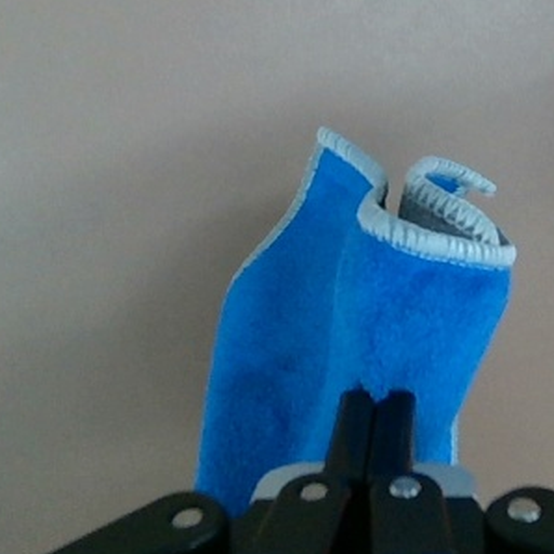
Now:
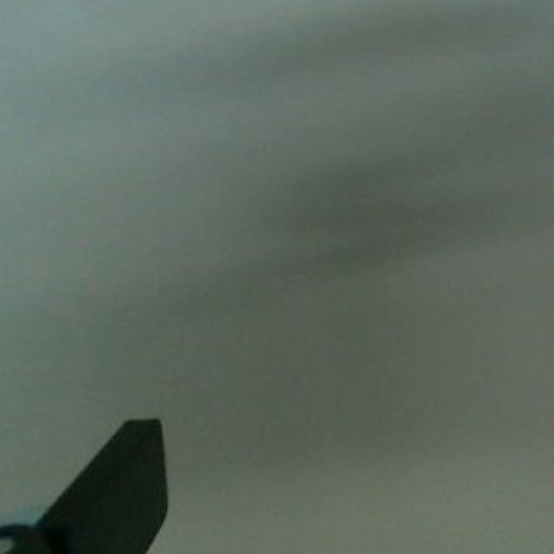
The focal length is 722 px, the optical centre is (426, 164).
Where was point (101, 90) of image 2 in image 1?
[187, 211]
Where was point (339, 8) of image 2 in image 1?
[399, 110]
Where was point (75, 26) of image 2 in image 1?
[160, 157]
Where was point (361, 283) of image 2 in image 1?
hidden
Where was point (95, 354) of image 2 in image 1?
[190, 471]
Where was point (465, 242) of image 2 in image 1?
[529, 296]
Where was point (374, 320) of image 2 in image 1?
hidden
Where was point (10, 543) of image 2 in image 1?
on the gripper
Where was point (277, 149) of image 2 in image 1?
hidden
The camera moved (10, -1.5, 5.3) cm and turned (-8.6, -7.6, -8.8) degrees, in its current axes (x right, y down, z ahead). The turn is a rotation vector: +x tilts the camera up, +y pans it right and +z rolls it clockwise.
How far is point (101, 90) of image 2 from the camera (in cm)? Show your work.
In image 1: (187, 211)
Lens distortion: small
With the camera's turn undone = (187, 211) rotated by (8.6, 7.6, 8.8) degrees = (292, 74)
Shift in x = 292 - 101 = 191 px
Pixels from centre = 292 - 426 = -134 px
Depth = (focal length * move right - pixels from centre * move ahead) / shift = (722 * 10 - (-134) * 5.3) / 191 = (7220 - (-710.2)) / 191 = 7930.2 / 191 = 41.5 cm
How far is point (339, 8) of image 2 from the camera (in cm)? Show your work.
In image 1: (399, 110)
Lens distortion: small
With the camera's turn undone = (399, 110) rotated by (8.6, 7.6, 8.8) degrees = (513, 3)
Shift in x = 513 - 339 = 174 px
Pixels from centre = 513 - 426 = 87 px
Depth = (focal length * move right - pixels from centre * move ahead) / shift = (722 * 10 - 87 * 5.3) / 174 = (7220 - 461.1) / 174 = 6758.9 / 174 = 38.8 cm
